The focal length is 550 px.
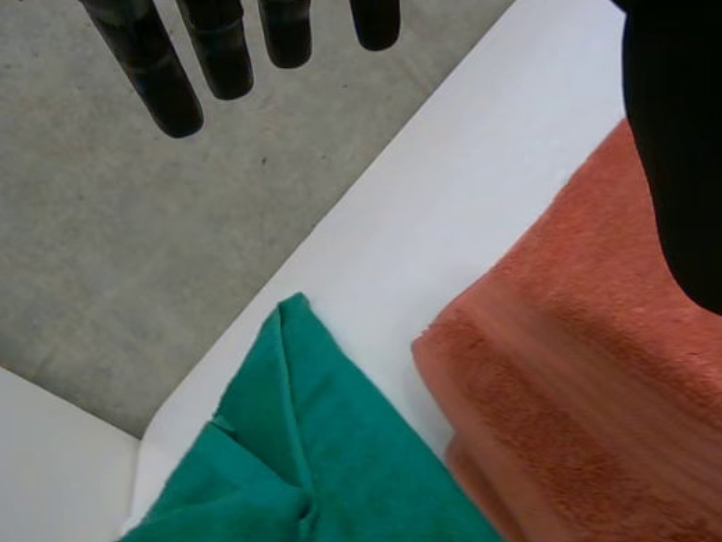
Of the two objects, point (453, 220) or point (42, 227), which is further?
point (42, 227)

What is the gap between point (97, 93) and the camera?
0.578 m

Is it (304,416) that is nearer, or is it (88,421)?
(304,416)

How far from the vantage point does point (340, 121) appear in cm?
65.5

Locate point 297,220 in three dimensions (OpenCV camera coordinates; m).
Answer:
(-0.077, -0.062, 0.675)

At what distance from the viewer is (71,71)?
56.6cm

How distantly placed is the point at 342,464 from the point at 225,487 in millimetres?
77

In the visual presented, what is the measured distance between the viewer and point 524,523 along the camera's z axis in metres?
0.209

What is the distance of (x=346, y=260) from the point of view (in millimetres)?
532

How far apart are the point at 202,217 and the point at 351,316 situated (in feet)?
0.929

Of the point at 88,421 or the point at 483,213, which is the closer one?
the point at 483,213

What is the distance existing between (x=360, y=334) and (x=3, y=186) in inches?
16.79

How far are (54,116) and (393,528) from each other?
53.7cm

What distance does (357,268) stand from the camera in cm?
49.9

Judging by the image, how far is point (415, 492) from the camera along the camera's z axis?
0.858 feet

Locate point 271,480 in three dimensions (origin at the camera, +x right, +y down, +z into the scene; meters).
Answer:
(-0.051, 0.121, 0.321)

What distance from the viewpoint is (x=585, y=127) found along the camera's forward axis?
36.3cm
